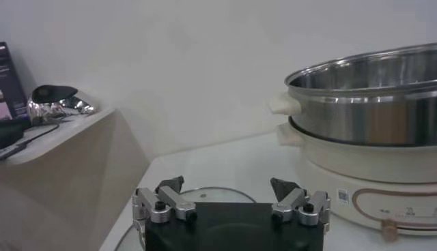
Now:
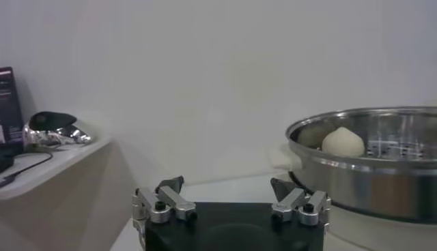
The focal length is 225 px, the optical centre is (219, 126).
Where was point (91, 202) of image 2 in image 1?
[102, 171]
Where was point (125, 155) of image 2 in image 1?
[130, 123]
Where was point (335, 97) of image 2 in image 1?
[336, 50]
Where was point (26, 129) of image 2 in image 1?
[30, 105]
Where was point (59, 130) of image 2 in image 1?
[62, 102]
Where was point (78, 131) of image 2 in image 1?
[81, 102]
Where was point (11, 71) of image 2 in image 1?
[5, 47]
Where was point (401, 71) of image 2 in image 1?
[406, 17]
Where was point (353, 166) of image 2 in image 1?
[352, 100]
